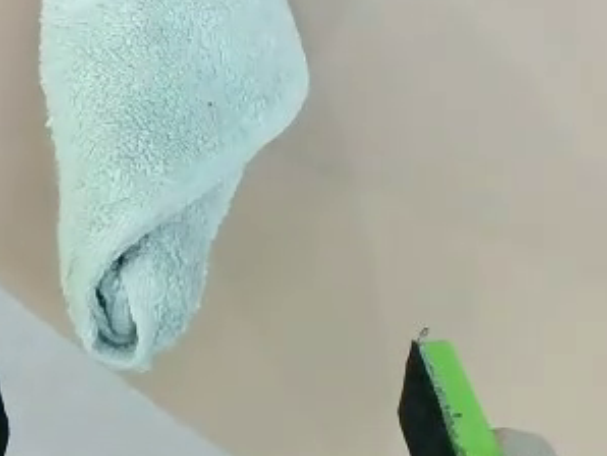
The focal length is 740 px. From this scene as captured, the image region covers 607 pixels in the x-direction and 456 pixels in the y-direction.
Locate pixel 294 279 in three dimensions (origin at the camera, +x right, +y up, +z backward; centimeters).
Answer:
(-0.4, -2.6, -37.6)

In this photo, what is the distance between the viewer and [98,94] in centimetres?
17.2

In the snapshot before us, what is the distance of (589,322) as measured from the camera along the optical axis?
1.308 ft

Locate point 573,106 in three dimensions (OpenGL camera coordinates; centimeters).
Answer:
(13.9, 5.9, -35.6)

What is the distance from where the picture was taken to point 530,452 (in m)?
0.110

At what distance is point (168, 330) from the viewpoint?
0.541 feet

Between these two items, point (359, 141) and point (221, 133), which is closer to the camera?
point (221, 133)

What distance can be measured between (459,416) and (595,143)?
0.937ft

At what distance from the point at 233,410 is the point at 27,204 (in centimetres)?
15.9

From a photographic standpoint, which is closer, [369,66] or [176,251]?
[176,251]

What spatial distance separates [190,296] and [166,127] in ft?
0.135

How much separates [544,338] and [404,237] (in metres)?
0.107

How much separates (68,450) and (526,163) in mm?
1277

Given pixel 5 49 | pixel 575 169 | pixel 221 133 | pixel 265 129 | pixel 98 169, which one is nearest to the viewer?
pixel 98 169

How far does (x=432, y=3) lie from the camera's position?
13.16 inches

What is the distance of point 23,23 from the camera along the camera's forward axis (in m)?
0.322

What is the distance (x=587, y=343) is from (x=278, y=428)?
18.3cm

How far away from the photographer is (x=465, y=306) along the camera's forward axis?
1.274 ft

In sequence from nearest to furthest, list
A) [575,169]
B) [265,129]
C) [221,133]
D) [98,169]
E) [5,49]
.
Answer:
[98,169] → [221,133] → [265,129] → [5,49] → [575,169]

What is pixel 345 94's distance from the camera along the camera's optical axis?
0.346m

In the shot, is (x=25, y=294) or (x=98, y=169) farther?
(x=25, y=294)

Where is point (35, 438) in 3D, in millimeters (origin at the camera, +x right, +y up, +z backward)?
(-526, -436, -1382)

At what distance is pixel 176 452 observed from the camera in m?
1.404
